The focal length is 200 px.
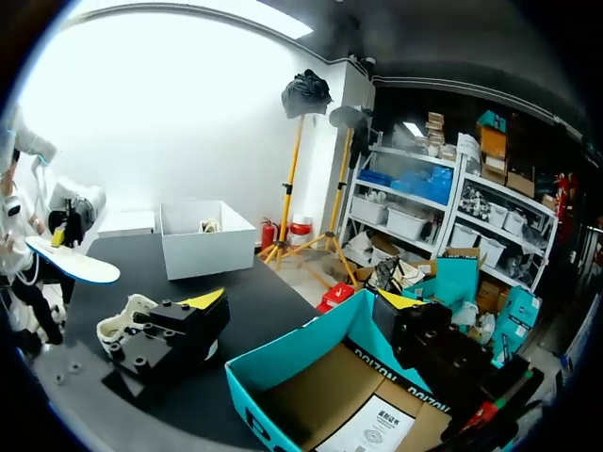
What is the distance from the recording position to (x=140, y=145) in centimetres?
106.9

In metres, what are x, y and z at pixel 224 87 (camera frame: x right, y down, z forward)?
(-0.693, -1.217, 1.352)

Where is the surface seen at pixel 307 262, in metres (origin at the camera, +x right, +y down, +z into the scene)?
(0.056, 0.445, 2.290)

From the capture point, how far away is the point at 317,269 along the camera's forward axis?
2.174 metres

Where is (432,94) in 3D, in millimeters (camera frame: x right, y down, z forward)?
(1720, -1712, 1772)

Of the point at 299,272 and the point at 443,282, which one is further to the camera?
the point at 299,272

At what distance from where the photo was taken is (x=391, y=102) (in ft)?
7.312

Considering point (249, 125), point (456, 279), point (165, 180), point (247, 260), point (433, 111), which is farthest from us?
point (433, 111)

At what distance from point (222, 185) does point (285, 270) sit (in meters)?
1.071

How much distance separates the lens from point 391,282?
4.667ft

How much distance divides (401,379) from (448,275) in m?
1.336

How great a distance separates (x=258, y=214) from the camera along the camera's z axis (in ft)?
6.846

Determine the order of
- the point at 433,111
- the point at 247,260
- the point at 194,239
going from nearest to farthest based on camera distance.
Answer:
the point at 194,239 < the point at 247,260 < the point at 433,111

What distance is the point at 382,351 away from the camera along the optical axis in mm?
309

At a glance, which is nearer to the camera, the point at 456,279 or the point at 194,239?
the point at 194,239

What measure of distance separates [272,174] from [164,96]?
135.6 cm

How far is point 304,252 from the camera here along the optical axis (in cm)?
233.0

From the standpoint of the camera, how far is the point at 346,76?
1.848 m

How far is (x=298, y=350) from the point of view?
0.257 metres

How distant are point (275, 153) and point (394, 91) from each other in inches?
78.18

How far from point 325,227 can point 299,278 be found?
741mm

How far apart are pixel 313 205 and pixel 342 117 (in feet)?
3.593
